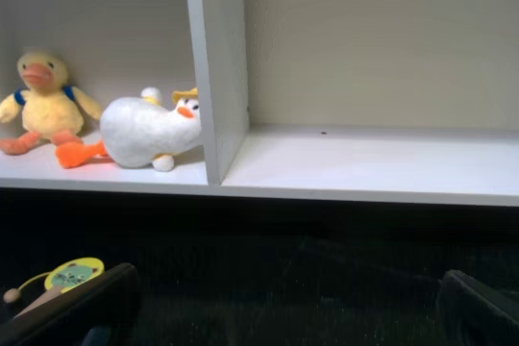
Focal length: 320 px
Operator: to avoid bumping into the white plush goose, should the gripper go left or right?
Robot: Right.
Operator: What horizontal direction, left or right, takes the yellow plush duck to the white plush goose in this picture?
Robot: Right.
